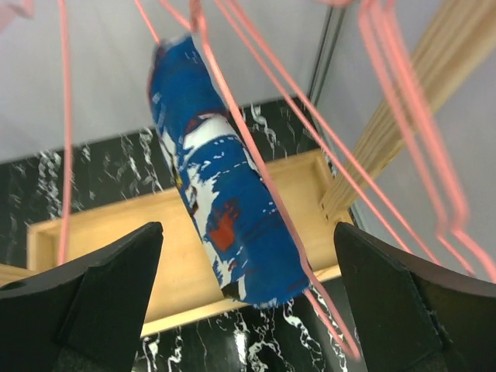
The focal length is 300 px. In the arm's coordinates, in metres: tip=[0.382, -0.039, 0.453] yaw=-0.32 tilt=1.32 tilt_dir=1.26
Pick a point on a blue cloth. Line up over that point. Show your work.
Blue cloth: pixel (249, 244)
Where the gripper would land: (251, 272)
Gap right in the image ≈ -0.001 m
Gap up in the image ≈ 0.020 m
Image right, in the arm's axes = (cos(yaw), sin(yaw)) = (cos(-0.32), sin(-0.32)) = (0.949, -0.315)
Image up, in the arm's axes = (-sin(yaw), cos(yaw)) = (0.315, 0.949)
Move = gap right · image right + gap up · image up = -0.001 · (0.949, -0.315) + 0.020 · (0.315, 0.949) = (0.005, 0.019) m
Target = tip + move = (0.382, -0.039) + (0.005, 0.019) = (0.387, -0.020) m
Length of the move = √(0.005² + 0.019²) = 0.01965 m
Lined up already (within 0.02 m)? 0.01965 < 0.02, so yes
